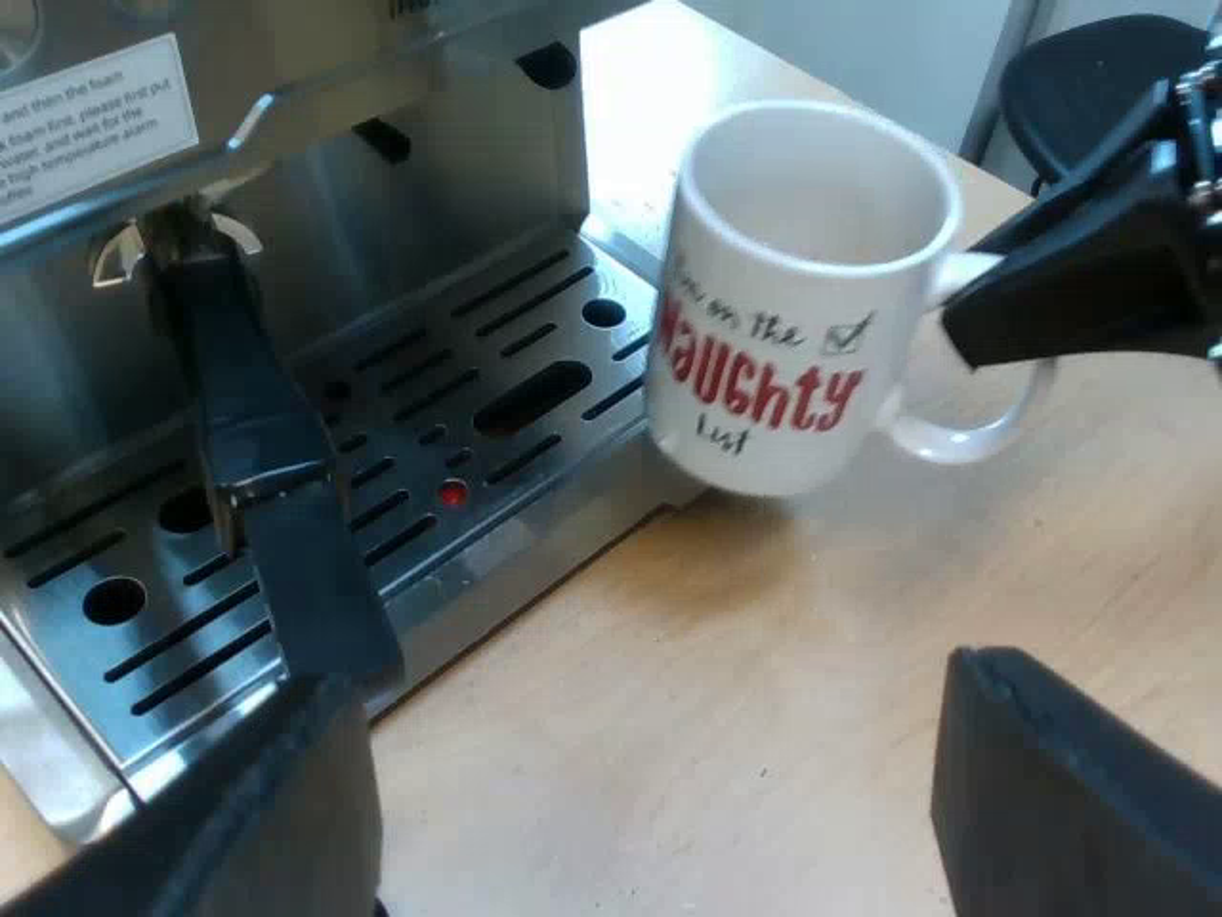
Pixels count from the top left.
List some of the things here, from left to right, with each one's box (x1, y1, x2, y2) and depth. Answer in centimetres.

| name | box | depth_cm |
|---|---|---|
| silver espresso machine | [0, 0, 695, 844] | 41.0 |
| black portafilter | [137, 199, 403, 697] | 23.2 |
| black portafilter | [941, 63, 1222, 369] | 28.8 |
| black chair | [1001, 15, 1207, 195] | 115.1 |

